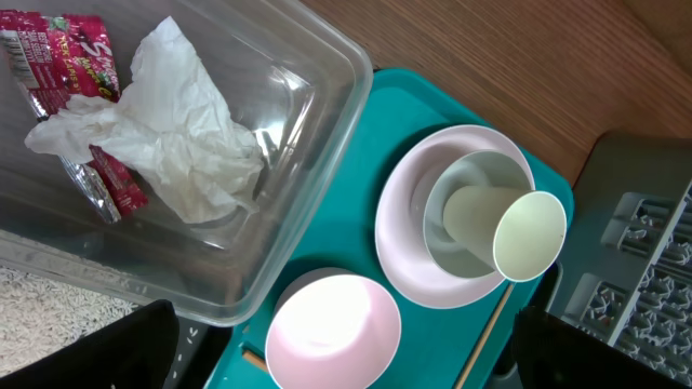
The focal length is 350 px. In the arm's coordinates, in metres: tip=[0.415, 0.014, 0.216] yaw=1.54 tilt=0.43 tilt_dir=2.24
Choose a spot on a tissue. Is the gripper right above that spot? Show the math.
Tissue: pixel (167, 130)
Going straight down, the gripper lands at: (260, 190)
Error right in the image ~ -0.065 m
Error up in the image ~ 0.050 m
Image right, in the arm's axes = (cos(yaw), sin(yaw)) = (cos(1.54), sin(1.54)) = (0.031, 1.000)
Image up, in the arm's axes = (-sin(yaw), cos(yaw)) = (-1.000, 0.031)
Move = error right * image right + error up * image up = -0.065 * (0.031, 1.000) + 0.050 * (-1.000, 0.031) = (-0.052, -0.063) m
Target = tip + move = (0.415, 0.014) + (-0.052, -0.063) = (0.363, -0.049) m
Distance to move = sqrt((-0.052)**2 + (-0.063)**2) = 0.082 m
Lined up (within 0.02 m)? 0.082 >= 0.02, so no
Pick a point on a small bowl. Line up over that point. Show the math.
Small bowl: pixel (335, 329)
Going straight down, the gripper lands at: (260, 190)
Error right in the image ~ 0.064 m
Error up in the image ~ -0.137 m
Image right, in the arm's axes = (cos(yaw), sin(yaw)) = (cos(1.54), sin(1.54)) = (0.031, 1.000)
Image up, in the arm's axes = (-sin(yaw), cos(yaw)) = (-1.000, 0.031)
Move = error right * image right + error up * image up = 0.064 * (0.031, 1.000) + (-0.137) * (-1.000, 0.031) = (0.139, 0.060) m
Target = tip + move = (0.415, 0.014) + (0.139, 0.060) = (0.554, 0.074) m
Distance to move = sqrt(0.139**2 + 0.060**2) = 0.151 m
Lined up before the move (within 0.02 m)? 0.151 >= 0.02, so no
